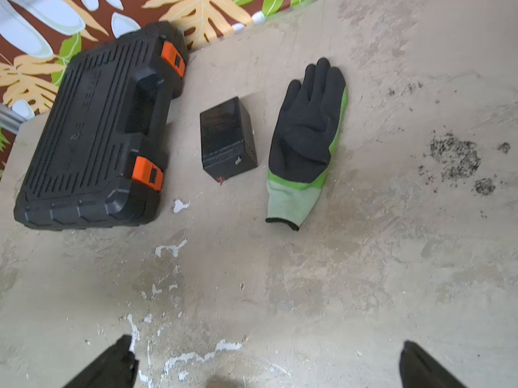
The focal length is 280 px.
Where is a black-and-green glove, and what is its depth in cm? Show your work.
Location: (316, 100)
Endpoints: (280, 221), (328, 61)
Size in the image = √((328 − 280)² + (221 − 61)²) = 167 px
True size ≈ 23.9 cm
Depth = focal length × true size ÷ size in the image = 280 × 23.9 ÷ 167 = 40.1 cm
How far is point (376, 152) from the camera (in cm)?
36.0
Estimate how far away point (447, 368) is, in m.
0.264
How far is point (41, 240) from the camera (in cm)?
55.7
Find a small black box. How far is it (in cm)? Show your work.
Location: (225, 122)
Endpoints: (220, 104), (232, 176)
Size in the image = √((232 − 220)² + (176 − 104)²) = 73 px
True size ≈ 10.6 cm
Depth = focal length × true size ÷ size in the image = 280 × 10.6 ÷ 73 = 40.7 cm
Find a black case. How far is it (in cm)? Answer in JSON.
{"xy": [121, 83], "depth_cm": 49.5}
